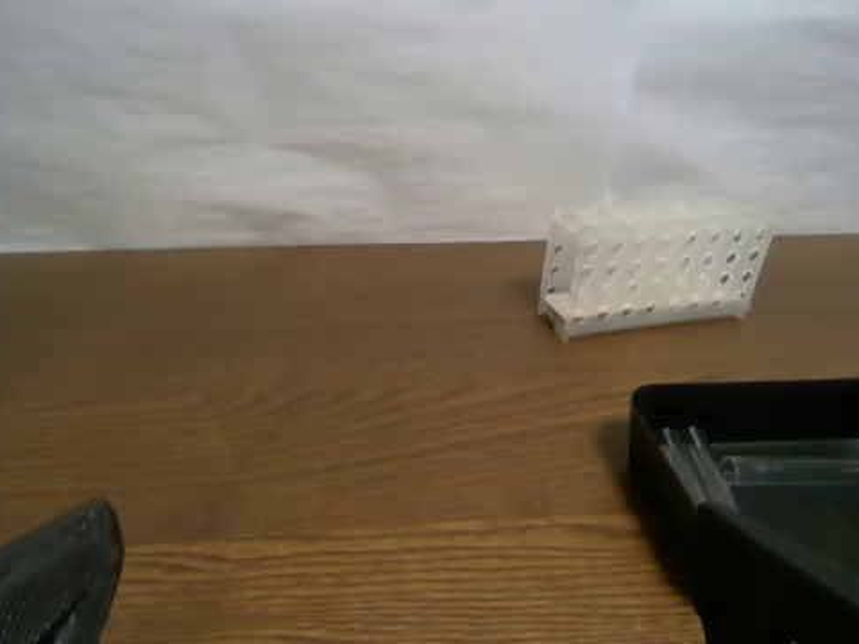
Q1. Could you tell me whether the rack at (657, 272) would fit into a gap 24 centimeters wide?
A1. Yes

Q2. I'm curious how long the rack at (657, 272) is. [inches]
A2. 7.3 inches

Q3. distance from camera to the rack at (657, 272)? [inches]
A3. 18.2 inches

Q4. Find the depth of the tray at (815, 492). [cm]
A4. 33.2 centimeters

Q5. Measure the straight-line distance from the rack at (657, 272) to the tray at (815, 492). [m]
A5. 0.194 meters

